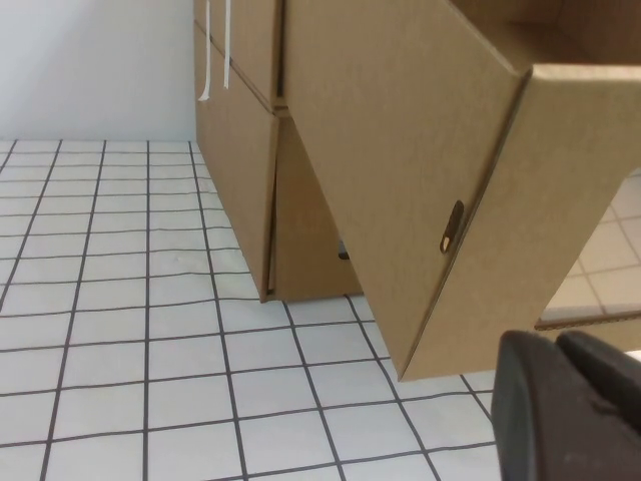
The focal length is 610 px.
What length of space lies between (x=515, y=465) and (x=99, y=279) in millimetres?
346

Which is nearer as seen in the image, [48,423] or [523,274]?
[523,274]

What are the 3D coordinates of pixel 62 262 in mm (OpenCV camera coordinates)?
(-176, 11, 416)

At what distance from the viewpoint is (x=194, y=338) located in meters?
0.348

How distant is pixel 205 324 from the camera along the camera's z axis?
36.0 centimetres

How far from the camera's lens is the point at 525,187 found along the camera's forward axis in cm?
14.4

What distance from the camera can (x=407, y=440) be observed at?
0.939 feet

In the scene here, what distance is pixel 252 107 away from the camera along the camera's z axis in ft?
1.189

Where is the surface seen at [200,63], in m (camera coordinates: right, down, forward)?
(-0.111, -0.166, 0.558)

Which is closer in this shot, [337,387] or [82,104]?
[337,387]

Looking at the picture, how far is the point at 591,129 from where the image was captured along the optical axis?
13.7 cm

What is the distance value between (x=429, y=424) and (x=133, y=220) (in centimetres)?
28.8

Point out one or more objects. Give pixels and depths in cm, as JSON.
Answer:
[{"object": "lid", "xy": [401, 169], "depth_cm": 18.1}]

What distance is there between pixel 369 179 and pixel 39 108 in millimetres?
506

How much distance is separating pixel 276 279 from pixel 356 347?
6.7 centimetres

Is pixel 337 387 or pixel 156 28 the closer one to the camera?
pixel 337 387

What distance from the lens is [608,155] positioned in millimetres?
144

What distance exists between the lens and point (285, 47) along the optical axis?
30.6 centimetres
